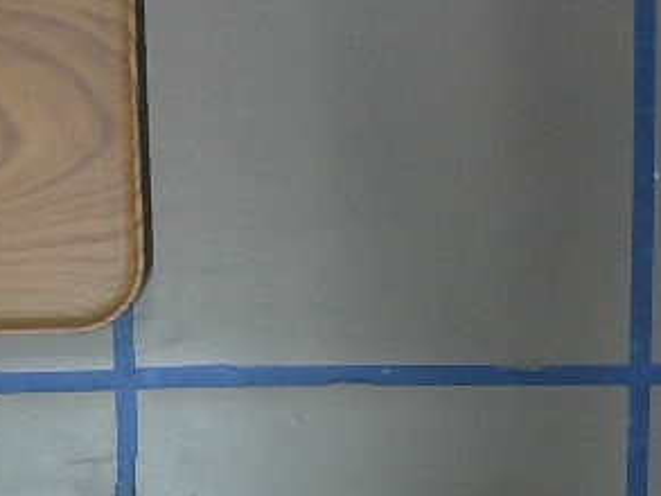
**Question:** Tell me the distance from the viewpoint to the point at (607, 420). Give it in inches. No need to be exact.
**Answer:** 20 in

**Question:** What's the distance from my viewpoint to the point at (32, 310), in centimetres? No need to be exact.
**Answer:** 48 cm

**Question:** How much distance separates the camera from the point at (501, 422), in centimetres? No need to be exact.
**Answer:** 49 cm

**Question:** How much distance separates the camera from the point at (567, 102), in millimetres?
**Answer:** 501 mm

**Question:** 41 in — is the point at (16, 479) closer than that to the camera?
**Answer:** Yes

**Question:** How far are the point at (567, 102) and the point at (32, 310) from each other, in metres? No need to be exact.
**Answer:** 0.27 m

